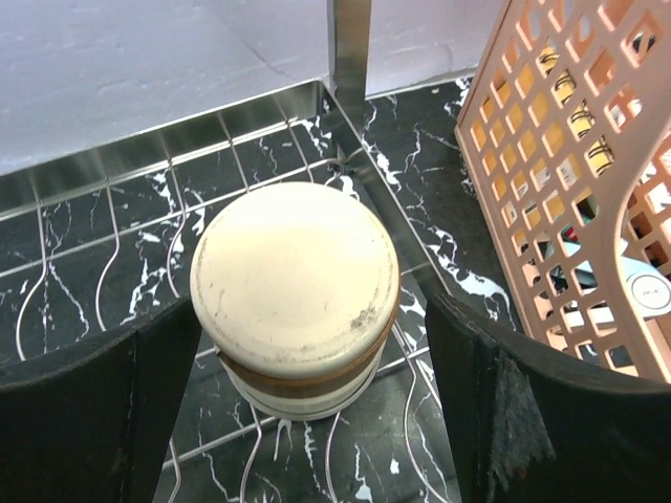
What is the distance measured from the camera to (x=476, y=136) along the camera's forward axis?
0.29 meters

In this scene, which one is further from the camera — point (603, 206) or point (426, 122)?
point (426, 122)

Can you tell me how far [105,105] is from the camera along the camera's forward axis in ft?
0.94

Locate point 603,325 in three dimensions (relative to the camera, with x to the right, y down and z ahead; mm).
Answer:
(141, 37, 216)

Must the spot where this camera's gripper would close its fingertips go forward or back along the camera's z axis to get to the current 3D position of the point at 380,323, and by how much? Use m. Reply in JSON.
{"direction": "back", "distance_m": 0.030}

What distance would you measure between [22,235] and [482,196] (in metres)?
0.32

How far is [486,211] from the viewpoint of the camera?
11.22 inches

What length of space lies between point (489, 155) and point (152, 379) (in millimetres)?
250

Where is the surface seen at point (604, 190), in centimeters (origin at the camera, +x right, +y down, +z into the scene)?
(11.6, -2.8, 17.7)

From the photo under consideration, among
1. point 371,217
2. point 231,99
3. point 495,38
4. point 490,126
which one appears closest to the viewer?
point 371,217

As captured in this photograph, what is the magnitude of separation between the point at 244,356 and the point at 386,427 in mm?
146

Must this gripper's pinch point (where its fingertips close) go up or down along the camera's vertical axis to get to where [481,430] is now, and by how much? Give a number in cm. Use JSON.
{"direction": "down", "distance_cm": 2.5}

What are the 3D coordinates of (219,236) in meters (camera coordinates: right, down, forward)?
(-0.036, -0.006, 0.128)

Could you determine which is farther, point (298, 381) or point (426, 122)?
point (426, 122)

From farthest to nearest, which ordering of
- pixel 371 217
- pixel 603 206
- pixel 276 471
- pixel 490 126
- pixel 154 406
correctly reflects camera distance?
pixel 490 126, pixel 276 471, pixel 603 206, pixel 371 217, pixel 154 406

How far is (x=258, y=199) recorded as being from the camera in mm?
135

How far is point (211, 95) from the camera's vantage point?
1.004ft

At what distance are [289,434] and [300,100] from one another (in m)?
0.19

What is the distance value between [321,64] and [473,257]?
186mm

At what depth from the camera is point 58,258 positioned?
0.27 m

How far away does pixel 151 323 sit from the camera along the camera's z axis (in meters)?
0.11

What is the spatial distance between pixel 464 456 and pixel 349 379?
4.1 cm

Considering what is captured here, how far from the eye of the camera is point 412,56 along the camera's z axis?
1.115 feet

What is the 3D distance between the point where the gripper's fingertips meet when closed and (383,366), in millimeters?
113

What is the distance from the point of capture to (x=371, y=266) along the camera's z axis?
0.13 m

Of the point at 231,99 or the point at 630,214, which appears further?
the point at 231,99

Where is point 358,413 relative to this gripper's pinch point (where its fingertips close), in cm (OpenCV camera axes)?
(2.0, 7.3, 8.4)
